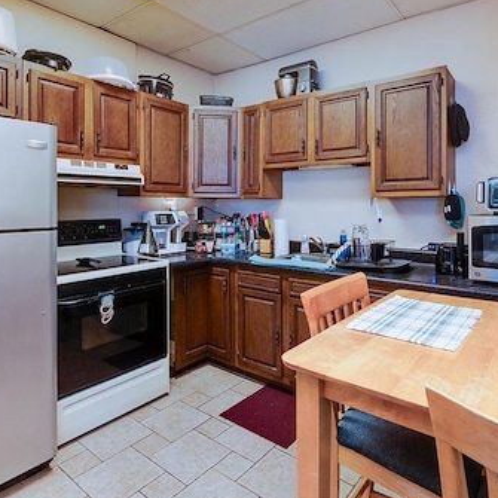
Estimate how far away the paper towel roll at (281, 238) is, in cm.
298.6
